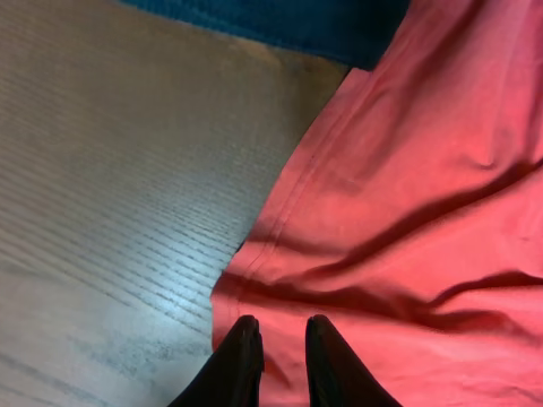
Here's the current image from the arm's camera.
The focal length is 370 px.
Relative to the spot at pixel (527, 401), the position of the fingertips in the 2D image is higher.
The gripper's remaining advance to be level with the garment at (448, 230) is 0.14m.
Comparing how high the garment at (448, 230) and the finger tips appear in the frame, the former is higher.
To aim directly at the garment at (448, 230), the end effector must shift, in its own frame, down.
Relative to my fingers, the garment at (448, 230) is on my right.
